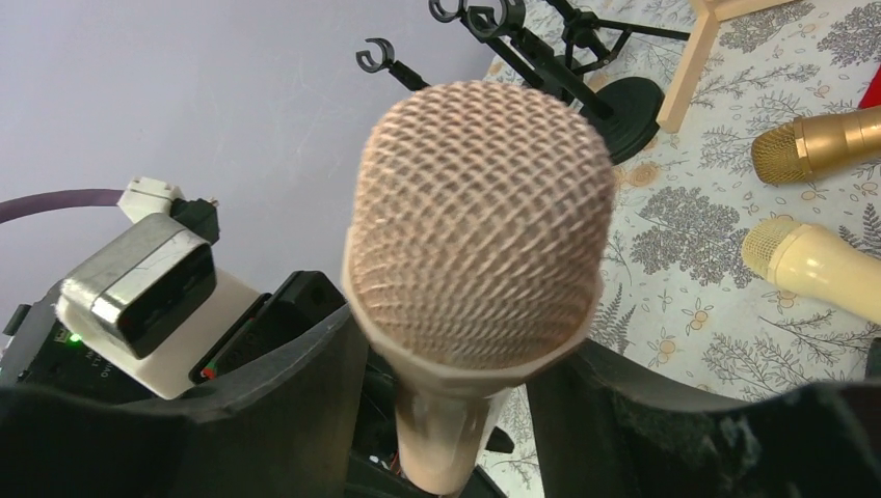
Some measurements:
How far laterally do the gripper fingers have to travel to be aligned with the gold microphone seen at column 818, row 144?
Right 25.9 cm.
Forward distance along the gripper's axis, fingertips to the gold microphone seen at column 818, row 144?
Approximately 17.4 cm.
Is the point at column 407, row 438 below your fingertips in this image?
Yes.
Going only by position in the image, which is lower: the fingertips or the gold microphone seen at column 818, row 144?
The fingertips.
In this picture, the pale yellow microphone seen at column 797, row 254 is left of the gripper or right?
Right.
